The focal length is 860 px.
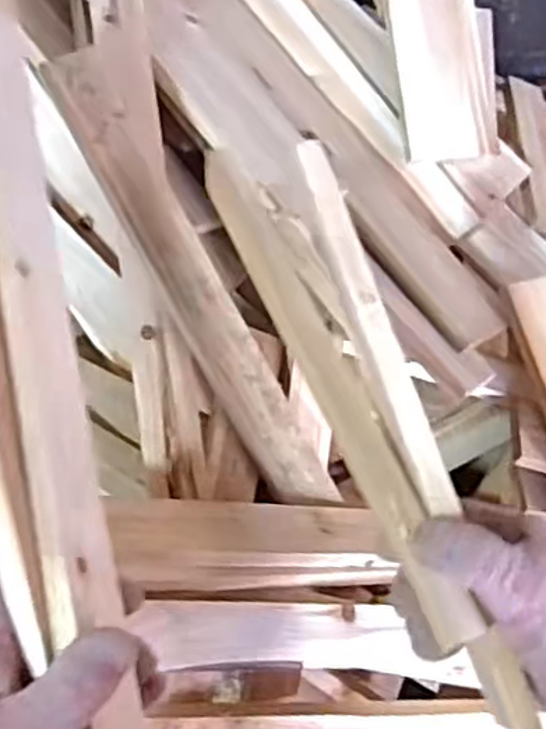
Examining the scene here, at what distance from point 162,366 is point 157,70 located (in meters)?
0.232

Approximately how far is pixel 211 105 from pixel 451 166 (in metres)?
0.218

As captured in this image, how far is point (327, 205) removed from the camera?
0.450m

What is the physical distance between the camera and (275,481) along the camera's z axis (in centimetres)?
59.2

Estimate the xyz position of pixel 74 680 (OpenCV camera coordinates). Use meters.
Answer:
(-0.084, 0.134, 0.365)

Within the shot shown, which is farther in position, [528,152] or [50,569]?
[528,152]

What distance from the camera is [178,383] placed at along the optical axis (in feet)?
1.909

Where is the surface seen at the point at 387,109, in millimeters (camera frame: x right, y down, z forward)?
(97, -215, 733)

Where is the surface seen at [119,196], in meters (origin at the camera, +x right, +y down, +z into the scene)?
(-0.101, -0.110, 0.572)

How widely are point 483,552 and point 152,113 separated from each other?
39.9 centimetres

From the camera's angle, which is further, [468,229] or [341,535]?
[468,229]

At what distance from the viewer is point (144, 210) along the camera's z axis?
573 mm

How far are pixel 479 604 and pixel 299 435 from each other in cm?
21.0

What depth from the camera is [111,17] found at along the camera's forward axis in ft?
2.120

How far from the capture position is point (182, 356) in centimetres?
58.7

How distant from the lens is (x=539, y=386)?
66.2 centimetres

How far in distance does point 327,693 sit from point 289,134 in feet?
1.402

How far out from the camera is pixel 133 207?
1.877 feet

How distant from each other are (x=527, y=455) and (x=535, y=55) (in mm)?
430

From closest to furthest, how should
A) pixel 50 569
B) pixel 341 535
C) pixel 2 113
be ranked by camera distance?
pixel 50 569 → pixel 2 113 → pixel 341 535

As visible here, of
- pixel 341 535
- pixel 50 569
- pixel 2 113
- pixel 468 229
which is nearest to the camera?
pixel 50 569

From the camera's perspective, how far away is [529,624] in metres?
0.406
